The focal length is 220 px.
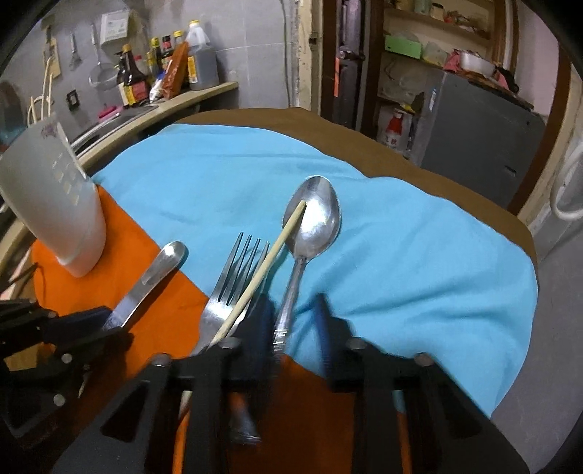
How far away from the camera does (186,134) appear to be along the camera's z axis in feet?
0.764

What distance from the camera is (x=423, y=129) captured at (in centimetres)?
79.9

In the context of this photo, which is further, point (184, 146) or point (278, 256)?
point (184, 146)

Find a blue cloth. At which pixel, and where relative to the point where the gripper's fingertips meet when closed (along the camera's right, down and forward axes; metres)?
(382,233), offset (0.058, -0.043, 0.005)

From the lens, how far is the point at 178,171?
19.1 cm

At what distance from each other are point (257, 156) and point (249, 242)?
0.285 ft

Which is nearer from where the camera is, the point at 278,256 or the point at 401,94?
the point at 278,256

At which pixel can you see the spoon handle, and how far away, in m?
(289, 299), 0.118 m

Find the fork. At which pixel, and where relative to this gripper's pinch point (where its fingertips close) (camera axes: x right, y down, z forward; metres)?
(229, 287), offset (-0.037, -0.010, 0.000)

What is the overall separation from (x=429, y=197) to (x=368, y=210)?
2.06 inches

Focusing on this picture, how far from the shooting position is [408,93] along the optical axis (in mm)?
1201

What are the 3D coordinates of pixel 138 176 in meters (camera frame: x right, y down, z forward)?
(-0.165, -0.074, 0.198)

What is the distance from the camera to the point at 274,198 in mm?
164

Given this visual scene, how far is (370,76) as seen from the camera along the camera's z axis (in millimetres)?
1212

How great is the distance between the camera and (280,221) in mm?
154

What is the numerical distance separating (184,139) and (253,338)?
24.0 cm

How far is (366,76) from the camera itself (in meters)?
1.206

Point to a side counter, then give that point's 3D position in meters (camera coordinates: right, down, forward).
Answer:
[195, 100], at (-0.255, -0.392, 0.482)

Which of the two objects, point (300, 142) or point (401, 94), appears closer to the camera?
point (300, 142)

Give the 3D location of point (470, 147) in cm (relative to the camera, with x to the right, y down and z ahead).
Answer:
(69.6, -36.8, 58.8)
